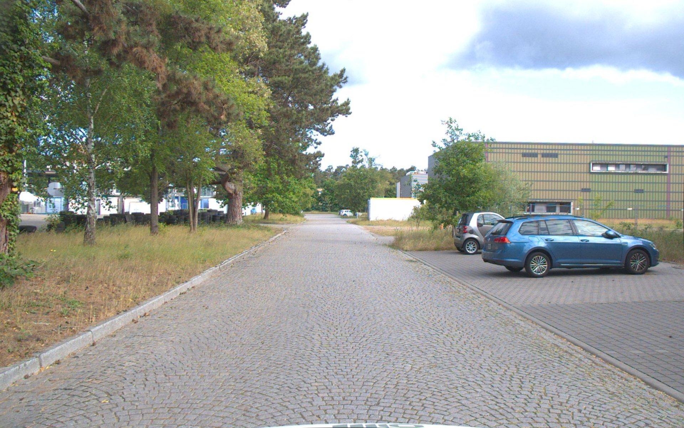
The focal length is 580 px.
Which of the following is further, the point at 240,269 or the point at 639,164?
the point at 639,164

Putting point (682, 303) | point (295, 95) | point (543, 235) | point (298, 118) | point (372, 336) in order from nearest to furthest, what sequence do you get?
1. point (372, 336)
2. point (682, 303)
3. point (543, 235)
4. point (298, 118)
5. point (295, 95)

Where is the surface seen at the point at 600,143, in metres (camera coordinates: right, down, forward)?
(34.54, -8.73, 78.48)

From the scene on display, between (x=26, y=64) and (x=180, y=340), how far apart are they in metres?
4.86

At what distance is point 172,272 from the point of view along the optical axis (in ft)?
40.4

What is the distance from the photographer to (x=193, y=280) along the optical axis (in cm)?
1217

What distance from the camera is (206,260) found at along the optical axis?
1475cm

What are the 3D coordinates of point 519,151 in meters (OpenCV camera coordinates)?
(23.36, -7.59, 78.02)

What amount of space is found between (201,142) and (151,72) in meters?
10.5

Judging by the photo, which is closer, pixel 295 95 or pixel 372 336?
pixel 372 336

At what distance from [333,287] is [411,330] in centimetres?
414

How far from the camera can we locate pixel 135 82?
17.5m

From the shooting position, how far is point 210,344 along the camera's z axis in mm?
6710

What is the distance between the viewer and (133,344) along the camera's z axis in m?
6.67

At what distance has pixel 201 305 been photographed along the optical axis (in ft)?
31.3

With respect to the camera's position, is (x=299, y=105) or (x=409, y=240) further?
(x=299, y=105)

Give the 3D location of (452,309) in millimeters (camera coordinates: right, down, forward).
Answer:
(1728, 1540, 9424)

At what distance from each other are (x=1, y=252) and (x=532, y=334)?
7624 mm

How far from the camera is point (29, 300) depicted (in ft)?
24.6

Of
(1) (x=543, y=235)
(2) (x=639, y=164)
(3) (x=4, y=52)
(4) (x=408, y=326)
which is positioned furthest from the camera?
(2) (x=639, y=164)

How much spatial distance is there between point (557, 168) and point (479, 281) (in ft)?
228

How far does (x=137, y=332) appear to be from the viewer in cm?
731

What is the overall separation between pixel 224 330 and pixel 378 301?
3.20 metres
